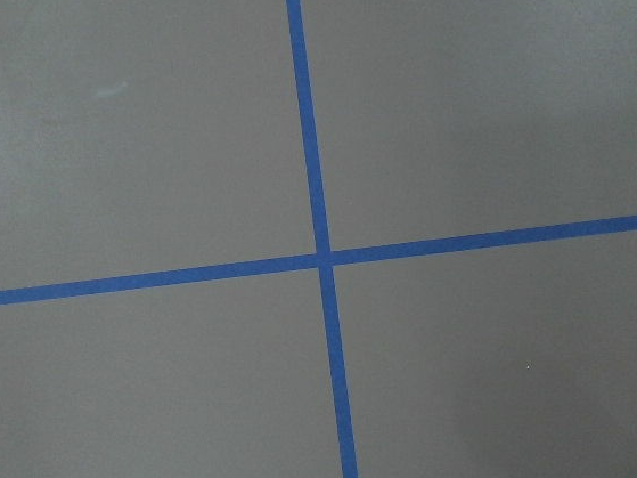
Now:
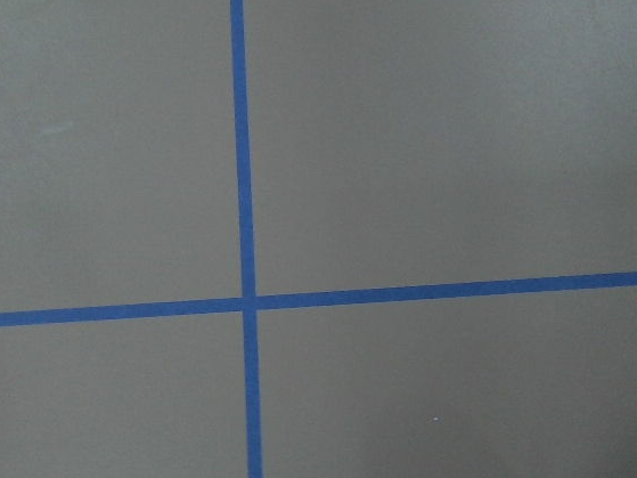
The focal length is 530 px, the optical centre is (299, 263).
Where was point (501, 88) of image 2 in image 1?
out of view
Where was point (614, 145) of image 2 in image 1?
out of view
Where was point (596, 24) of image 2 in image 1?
out of view
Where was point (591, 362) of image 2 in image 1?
out of view
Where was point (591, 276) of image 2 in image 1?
out of view
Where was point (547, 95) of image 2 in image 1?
out of view
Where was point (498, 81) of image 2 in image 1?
out of view
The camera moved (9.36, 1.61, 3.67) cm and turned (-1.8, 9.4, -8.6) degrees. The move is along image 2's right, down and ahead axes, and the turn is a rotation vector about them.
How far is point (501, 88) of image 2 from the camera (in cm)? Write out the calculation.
Same point in image 1: out of view, so can't triangulate
Estimated depth ≈ 37.4 cm
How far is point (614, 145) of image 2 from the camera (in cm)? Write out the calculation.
Same point in image 1: out of view, so can't triangulate
Estimated depth ≈ 38.3 cm
